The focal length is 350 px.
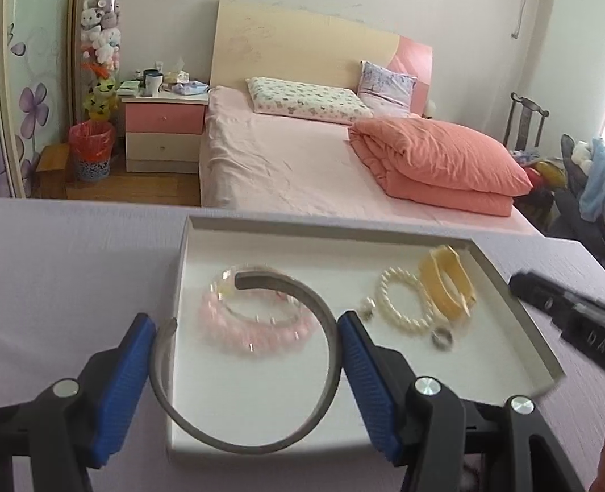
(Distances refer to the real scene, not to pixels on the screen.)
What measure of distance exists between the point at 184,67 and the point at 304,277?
1976 millimetres

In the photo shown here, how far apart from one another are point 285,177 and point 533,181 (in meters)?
1.80

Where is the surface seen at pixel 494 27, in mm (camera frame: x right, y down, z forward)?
(1640, -1696, 2098)

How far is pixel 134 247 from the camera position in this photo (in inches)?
11.66

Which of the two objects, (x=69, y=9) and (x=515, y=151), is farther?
(x=515, y=151)

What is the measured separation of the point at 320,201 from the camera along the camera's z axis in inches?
42.44

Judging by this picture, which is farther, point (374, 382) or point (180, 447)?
point (180, 447)

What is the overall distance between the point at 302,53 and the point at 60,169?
1515 mm

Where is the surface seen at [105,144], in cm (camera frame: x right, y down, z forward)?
(-101.5, -53.3, 156.2)

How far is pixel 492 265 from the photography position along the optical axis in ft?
1.16

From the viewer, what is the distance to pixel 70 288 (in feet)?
0.78

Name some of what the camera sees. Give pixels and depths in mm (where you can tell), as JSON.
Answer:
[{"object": "open grey metal bangle", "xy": [323, 317]}, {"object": "silver ring", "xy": [443, 340]}, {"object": "grey jewelry tray", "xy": [527, 323], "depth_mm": 295}]

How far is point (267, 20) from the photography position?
5.658 ft

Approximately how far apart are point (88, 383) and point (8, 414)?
0.077 ft

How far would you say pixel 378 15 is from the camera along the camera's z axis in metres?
1.89

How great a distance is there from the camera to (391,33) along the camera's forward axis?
1.95m

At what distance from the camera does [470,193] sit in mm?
1239

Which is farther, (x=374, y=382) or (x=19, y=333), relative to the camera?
(x=19, y=333)
